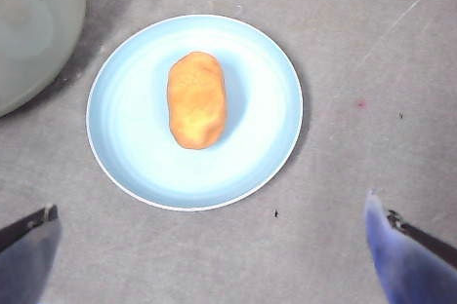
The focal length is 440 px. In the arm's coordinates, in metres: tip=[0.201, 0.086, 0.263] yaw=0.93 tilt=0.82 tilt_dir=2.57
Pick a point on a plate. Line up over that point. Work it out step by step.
Plate: pixel (168, 176)
Spot straight below the gripper: (234, 295)
Gap right in the picture ≈ -0.059 m
Gap up in the picture ≈ 0.099 m
Picture right, in the arm's axes = (cos(yaw), sin(yaw)) = (cos(0.93), sin(0.93)) = (0.598, 0.802)
Picture up, in the arm's axes = (-sin(yaw), cos(yaw)) = (-0.802, 0.598)
Move = gap right × picture right + gap up × picture up = -0.059 × (0.598, 0.802) + 0.099 × (-0.802, 0.598) = (-0.115, 0.012) m
Target = tip + move = (0.201, 0.086) + (-0.115, 0.012) = (0.086, 0.098) m
Length of the move = √((-0.115)² + 0.012²) = 0.116 m
Already lined up (within 0.02 m)? 0.116 ≥ 0.02, so no
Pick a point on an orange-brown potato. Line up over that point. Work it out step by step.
Orange-brown potato: pixel (196, 95)
Spot straight below the gripper: (234, 295)
Gap right in the picture ≈ -0.029 m
Gap up in the picture ≈ 0.151 m
Picture right, in the arm's axes = (cos(yaw), sin(yaw)) = (cos(0.93), sin(0.93)) = (0.598, 0.802)
Picture up, in the arm's axes = (-sin(yaw), cos(yaw)) = (-0.802, 0.598)
Move = gap right × picture right + gap up × picture up = -0.029 × (0.598, 0.802) + 0.151 × (-0.802, 0.598) = (-0.138, 0.067) m
Target = tip + move = (0.201, 0.086) + (-0.138, 0.067) = (0.063, 0.153) m
Length of the move = √((-0.138)² + 0.067²) = 0.153 m
Already lined up (within 0.02 m)? 0.153 ≥ 0.02, so no
